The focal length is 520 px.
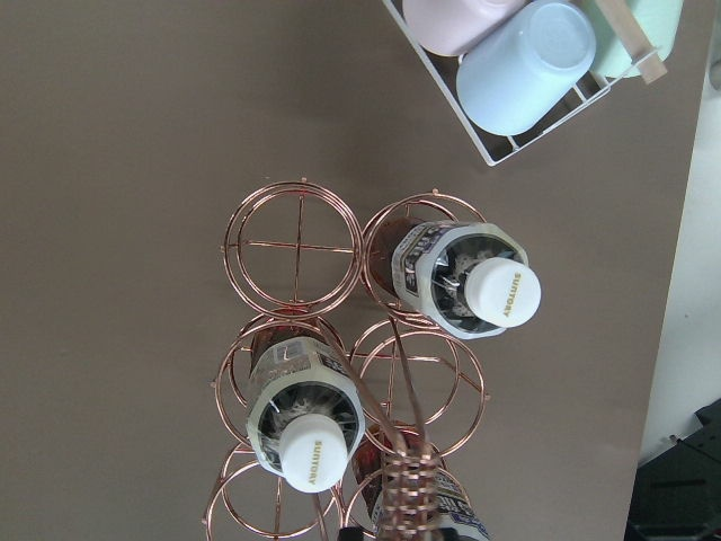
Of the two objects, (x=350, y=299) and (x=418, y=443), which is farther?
(x=350, y=299)

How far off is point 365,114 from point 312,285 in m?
0.156

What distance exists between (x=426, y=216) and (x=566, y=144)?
139mm

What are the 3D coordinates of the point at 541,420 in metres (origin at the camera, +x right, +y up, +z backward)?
(0.161, -0.131, -0.467)

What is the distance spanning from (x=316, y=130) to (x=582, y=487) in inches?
15.60

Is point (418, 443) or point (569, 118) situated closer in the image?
point (418, 443)

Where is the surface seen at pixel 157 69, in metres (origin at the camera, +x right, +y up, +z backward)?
(-0.174, 0.175, -0.448)

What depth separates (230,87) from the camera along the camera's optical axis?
1.478 ft

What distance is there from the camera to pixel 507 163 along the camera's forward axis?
0.460 m

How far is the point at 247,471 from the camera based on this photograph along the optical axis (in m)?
0.459

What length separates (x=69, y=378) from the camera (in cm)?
45.1

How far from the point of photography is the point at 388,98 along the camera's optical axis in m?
0.455

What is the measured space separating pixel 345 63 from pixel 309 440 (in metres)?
0.330

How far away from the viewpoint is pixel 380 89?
0.455 meters

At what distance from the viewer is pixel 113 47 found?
446mm

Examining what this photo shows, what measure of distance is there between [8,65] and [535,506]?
0.598m

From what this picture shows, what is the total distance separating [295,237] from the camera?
1.496 feet

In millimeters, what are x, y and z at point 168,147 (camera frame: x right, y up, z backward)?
(-165, 109, -450)

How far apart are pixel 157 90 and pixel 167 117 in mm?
24

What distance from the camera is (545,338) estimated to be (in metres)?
0.465

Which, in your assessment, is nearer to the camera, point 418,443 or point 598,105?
point 418,443
